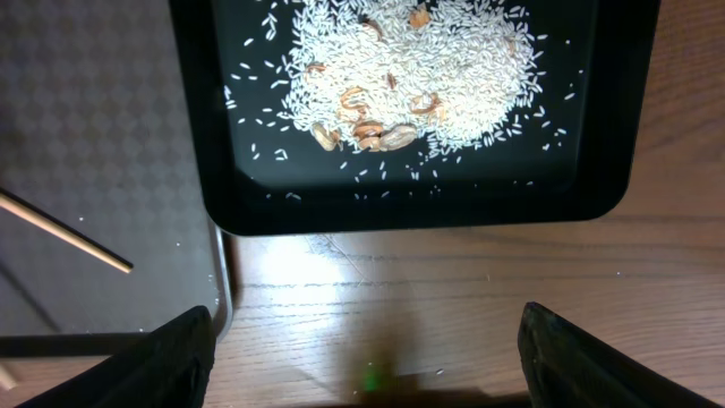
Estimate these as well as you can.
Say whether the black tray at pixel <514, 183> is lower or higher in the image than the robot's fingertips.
In the image, the black tray at pixel <514, 183> appears higher than the robot's fingertips.
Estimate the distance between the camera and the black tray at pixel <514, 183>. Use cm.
Approximately 27.2 cm.
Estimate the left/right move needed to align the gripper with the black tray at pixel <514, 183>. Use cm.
From here, 11.4 cm right.
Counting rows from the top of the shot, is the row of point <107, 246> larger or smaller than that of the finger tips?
The row number is smaller for point <107, 246>.
